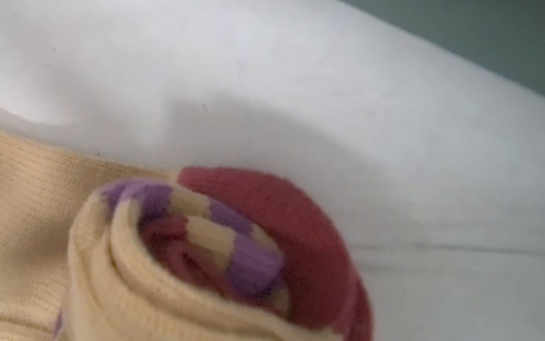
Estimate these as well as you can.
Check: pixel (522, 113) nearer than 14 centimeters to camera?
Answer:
Yep.
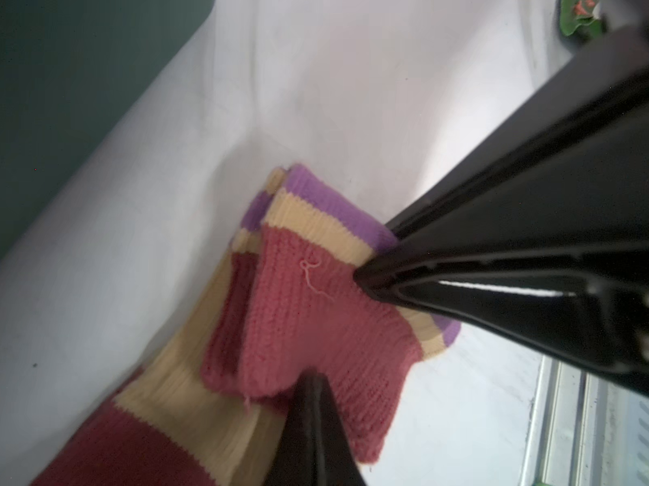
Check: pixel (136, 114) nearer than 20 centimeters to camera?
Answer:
Yep.
